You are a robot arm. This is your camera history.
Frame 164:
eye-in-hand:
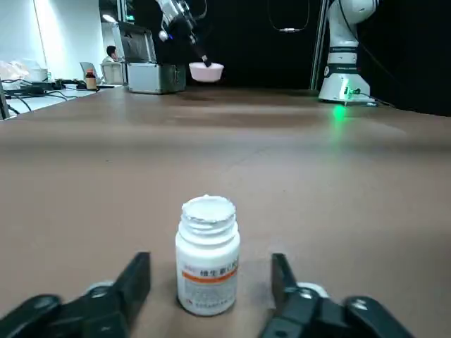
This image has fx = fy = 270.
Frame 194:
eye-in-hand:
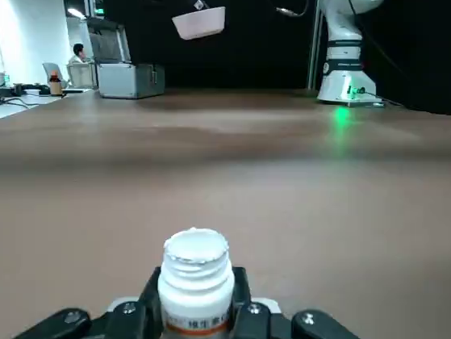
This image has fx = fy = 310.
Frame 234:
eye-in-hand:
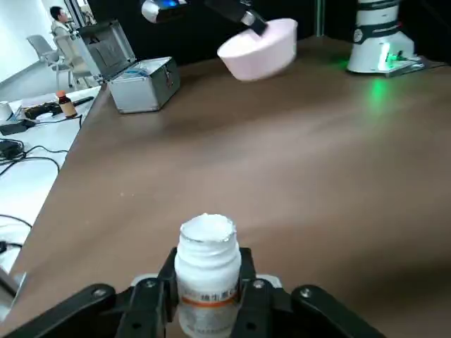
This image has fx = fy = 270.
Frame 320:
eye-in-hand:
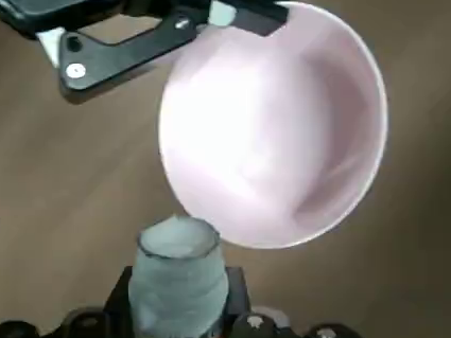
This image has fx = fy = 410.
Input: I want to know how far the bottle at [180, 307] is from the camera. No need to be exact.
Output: 12 cm
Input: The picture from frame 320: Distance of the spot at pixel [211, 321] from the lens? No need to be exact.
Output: 13 cm
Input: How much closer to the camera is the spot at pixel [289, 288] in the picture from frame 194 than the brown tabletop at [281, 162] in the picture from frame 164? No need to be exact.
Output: 19 cm
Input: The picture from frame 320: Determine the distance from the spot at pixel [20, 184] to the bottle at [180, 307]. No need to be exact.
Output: 43 cm
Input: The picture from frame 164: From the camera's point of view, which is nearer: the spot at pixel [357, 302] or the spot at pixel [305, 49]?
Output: the spot at pixel [357, 302]
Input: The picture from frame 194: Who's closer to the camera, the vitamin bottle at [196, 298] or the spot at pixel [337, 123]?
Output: the vitamin bottle at [196, 298]
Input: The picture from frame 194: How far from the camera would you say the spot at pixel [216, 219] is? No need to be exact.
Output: 27 cm
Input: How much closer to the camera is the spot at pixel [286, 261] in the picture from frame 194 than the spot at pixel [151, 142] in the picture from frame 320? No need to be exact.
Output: 23 cm
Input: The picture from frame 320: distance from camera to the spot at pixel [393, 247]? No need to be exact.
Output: 36 cm
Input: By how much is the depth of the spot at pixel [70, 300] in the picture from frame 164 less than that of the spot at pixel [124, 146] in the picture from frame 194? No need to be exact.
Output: 35 cm
